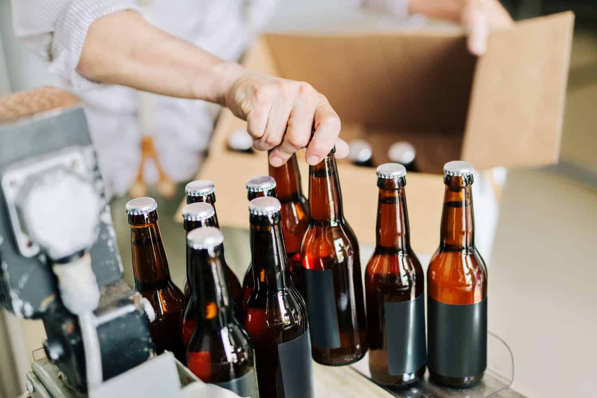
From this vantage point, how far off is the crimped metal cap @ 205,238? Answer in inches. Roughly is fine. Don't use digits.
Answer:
Twenty-eight inches
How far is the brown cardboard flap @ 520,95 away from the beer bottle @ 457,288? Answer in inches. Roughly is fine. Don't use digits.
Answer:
Fourteen inches
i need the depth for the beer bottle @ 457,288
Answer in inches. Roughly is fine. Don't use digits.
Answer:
Thirty-three inches
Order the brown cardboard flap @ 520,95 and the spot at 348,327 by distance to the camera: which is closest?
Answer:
The spot at 348,327
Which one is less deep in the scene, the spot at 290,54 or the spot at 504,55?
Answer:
The spot at 504,55
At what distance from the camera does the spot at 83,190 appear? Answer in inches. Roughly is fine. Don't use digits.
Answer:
Twenty-six inches
